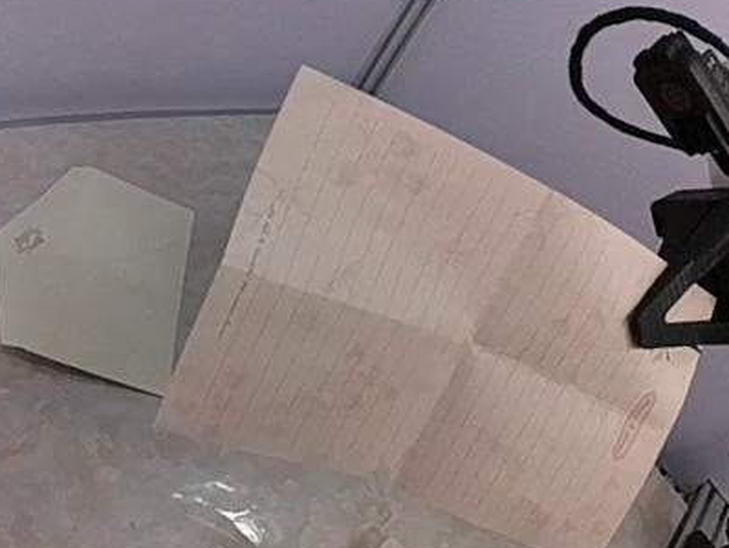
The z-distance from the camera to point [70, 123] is 60.8 cm.
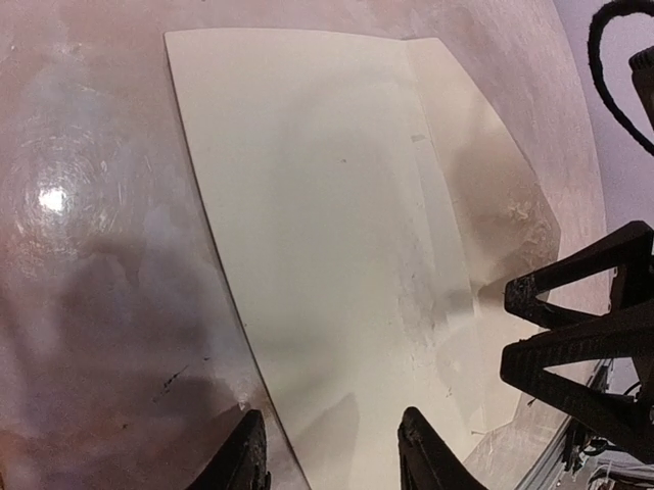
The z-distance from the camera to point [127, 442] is 7.8 cm.
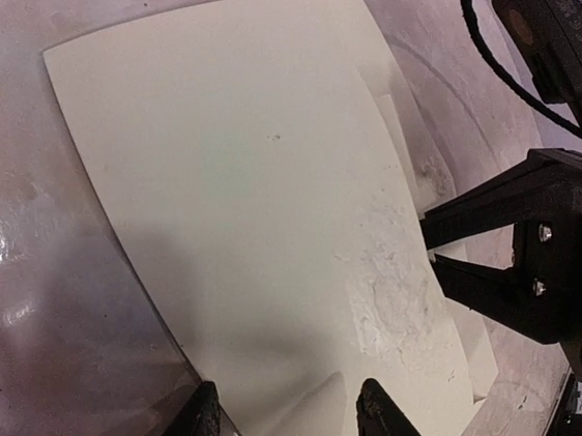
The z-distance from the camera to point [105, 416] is 7.7 cm.
